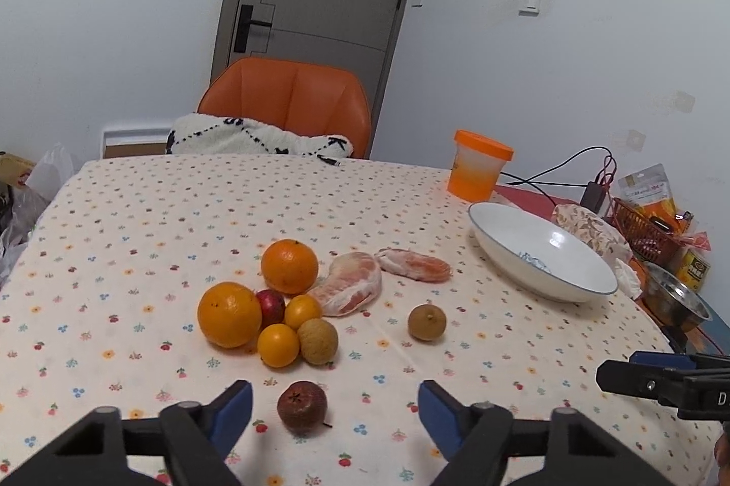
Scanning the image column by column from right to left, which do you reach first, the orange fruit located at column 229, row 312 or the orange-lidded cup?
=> the orange-lidded cup
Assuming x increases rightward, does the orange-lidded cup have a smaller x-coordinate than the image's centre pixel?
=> no
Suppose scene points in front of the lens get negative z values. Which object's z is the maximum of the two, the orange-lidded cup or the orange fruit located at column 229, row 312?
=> the orange fruit
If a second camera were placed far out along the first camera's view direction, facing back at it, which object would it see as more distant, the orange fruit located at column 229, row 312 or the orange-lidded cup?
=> the orange fruit
